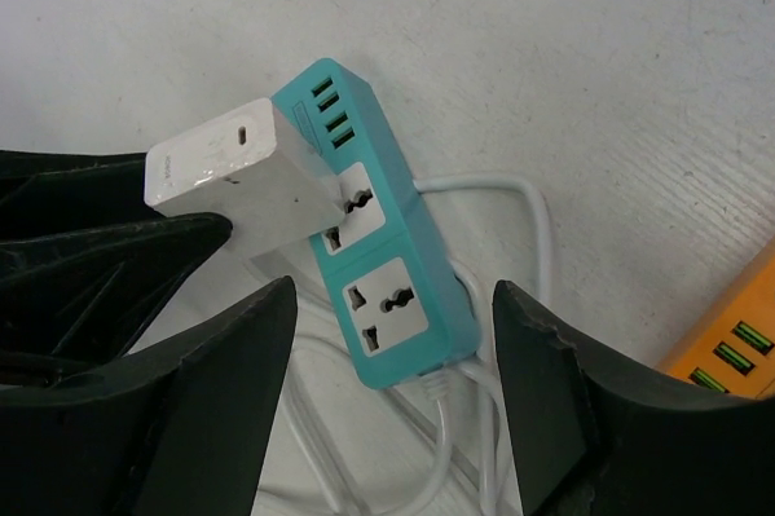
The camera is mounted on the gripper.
### When the white charger block at <246, 167> is moved to the teal power strip, does it go right or left in the photo?
right

### Toward the teal power strip in the image: is the white charger block at <246, 167> moved up or down?
down

### Looking at this image, if the gripper moves 2.5cm forward, will the fingertips travel beyond the teal power strip?
no

### Would 3cm of travel straight ahead put the fingertips further forward than the white charger block at <246, 167>?
no

